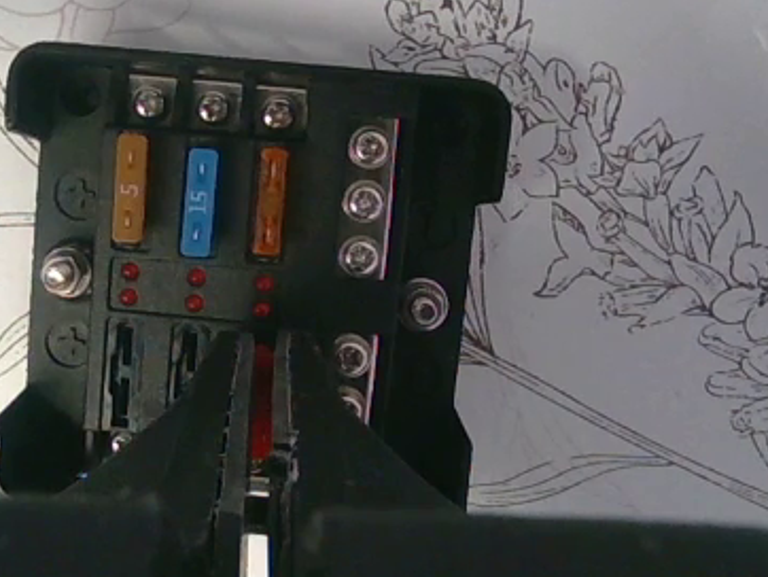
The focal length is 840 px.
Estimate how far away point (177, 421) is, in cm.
10.0
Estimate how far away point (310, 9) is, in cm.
17.4
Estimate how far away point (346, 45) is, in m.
0.175
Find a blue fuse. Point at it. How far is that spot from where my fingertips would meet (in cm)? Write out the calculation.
Where the fingertips would meet: pixel (239, 354), depth ≈ 14.9 cm
Blue fuse: pixel (202, 168), depth ≈ 14.8 cm
Forward = object depth - fingertip depth = 14.8 - 14.9 = -0.1 cm
Right of the fingertips ≈ -0.7 cm
Down from the fingertips ≈ -3.3 cm
Distance = sqrt(forward^2 + right^2 + down^2) = sqrt((-0.1)^2 + (-0.7)^2 + (-3.3)^2) = 3.4 cm
